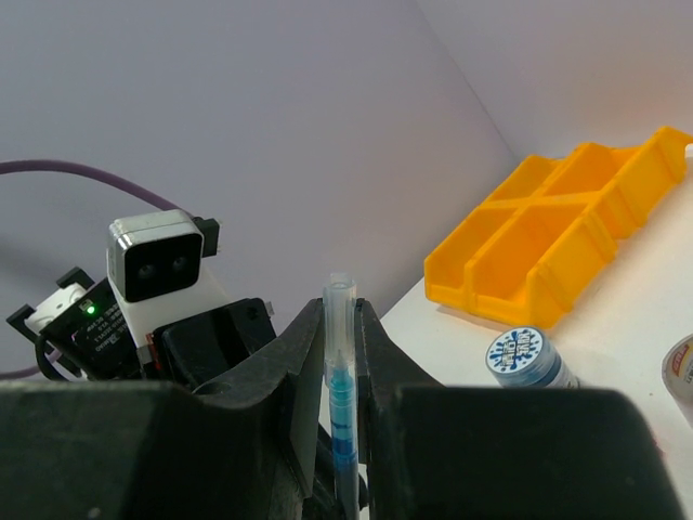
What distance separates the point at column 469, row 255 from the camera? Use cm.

71.5 cm

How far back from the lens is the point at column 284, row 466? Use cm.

6.9 cm

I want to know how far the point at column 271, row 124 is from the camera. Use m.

0.764 m

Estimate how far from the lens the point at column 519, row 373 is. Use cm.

38.9 cm

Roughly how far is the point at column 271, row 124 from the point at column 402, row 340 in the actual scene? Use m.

0.446 m

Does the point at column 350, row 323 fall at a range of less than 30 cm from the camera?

Yes

